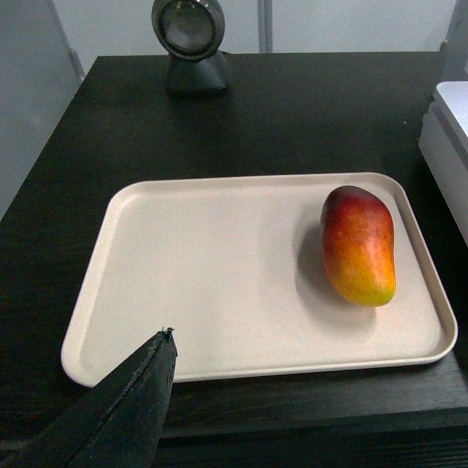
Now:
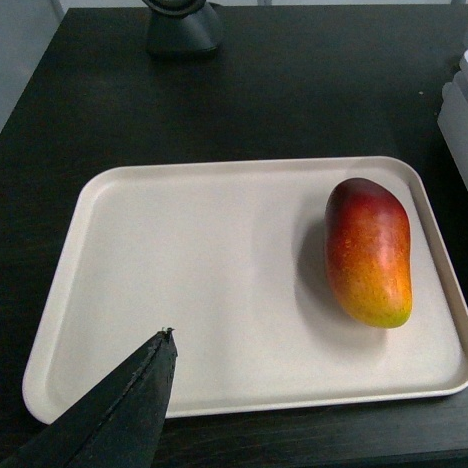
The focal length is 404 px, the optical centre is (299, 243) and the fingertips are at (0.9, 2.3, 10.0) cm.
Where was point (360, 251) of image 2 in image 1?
[350, 240]
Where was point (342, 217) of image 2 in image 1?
[334, 214]
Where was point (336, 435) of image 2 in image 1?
[332, 397]
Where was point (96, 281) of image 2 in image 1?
[123, 274]
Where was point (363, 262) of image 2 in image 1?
[353, 248]
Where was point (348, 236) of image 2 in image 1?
[340, 229]
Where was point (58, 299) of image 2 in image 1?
[90, 289]
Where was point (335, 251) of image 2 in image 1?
[329, 241]
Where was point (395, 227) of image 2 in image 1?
[380, 221]
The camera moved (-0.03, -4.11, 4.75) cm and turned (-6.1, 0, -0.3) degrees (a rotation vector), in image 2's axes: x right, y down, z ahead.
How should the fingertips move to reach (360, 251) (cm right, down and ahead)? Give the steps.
Match in image 1: (350, 240)
Lens distortion: small
Corrected for the turn = (350, 240) rotated by (6.1, 0, 0.3) degrees = (350, 197)
Shift in y = 197 − 251 = -54 px
Pixels from centre = 197 − 243 = -46 px
Depth = (focal length × move down − pixels from centre × move ahead) / shift = (404 × (-4.11) − (-46) × 4.75) / (-54) = (-1660.44 − (-218.5)) / (-54) = -1441.94 / (-54) = 26.7 cm
Right of the camera = (x − centre x) × depth / focal length = (360 − 299) × 26.7 / 404 = 4.0 cm
Down from the camera = (y − centre y) × depth / focal length = (251 − 243) × 26.7 / 404 = 0.5 cm
From the fingertips = (right, down, depth) − fingertips = (4.0, 0.5, 26.7) − (0.9, 2.3, 10.0) = (3.1, -1.8, 16.7) cm
Between the fingers? no
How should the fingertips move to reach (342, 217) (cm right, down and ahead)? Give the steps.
Match in image 1: (334, 214)
Lens distortion: small
Corrected for the turn = (334, 214) rotated by (6.1, 0, 0.3) degrees = (335, 170)
Shift in y = 170 − 217 = -47 px
Pixels from centre = 170 − 243 = -73 px
Depth = (focal length × move down − pixels from centre × move ahead) / shift = (404 × (-4.11) − (-73) × 4.75) / (-47) = (-1660.44 − (-346.75)) / (-47) = -1313.69 / (-47) = 28.0 cm
Right of the camera = (x − centre x) × depth / focal length = (342 − 299) × 28.0 / 404 = 3.0 cm
Down from the camera = (y − centre y) × depth / focal length = (217 − 243) × 28.0 / 404 = -1.8 cm
From the fingertips = (right, down, depth) − fingertips = (3.0, -1.8, 28.0) − (0.9, 2.3, 10.0) = (2.1, -4.1, 18.0) cm
Between the fingers? no
